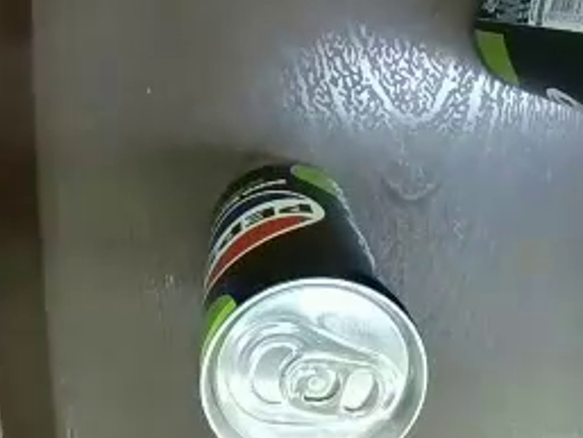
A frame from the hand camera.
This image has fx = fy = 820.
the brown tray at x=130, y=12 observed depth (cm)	26.8
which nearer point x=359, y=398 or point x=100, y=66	point x=359, y=398
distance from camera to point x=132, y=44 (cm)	27.1
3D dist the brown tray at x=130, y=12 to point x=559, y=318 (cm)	20.0
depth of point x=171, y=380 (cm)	30.8
